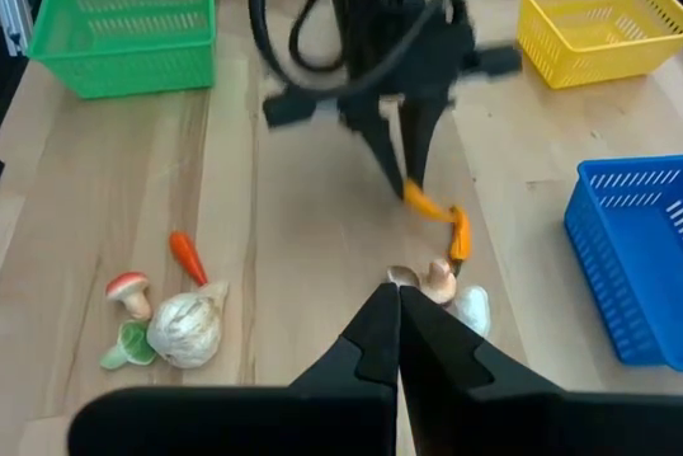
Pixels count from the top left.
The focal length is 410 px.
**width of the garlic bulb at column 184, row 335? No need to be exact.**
about 4 cm

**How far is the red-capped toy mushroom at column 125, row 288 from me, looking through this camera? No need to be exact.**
about 27 cm

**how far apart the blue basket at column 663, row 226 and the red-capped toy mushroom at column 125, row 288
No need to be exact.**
about 42 cm

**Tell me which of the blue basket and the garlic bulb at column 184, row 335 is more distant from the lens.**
the blue basket

